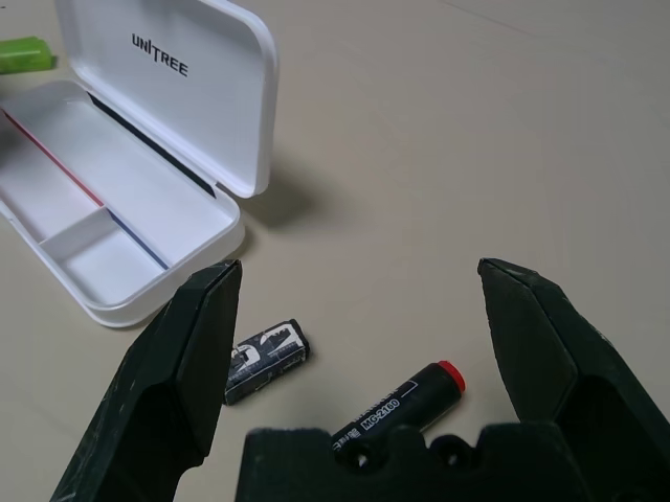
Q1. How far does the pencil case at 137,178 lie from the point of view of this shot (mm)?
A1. 236mm

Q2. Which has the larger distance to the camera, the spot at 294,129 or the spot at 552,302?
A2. the spot at 294,129

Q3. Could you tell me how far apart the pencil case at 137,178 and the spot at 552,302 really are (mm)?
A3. 223mm

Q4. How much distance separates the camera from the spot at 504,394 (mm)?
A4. 174mm

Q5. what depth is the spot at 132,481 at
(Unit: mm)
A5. 67mm

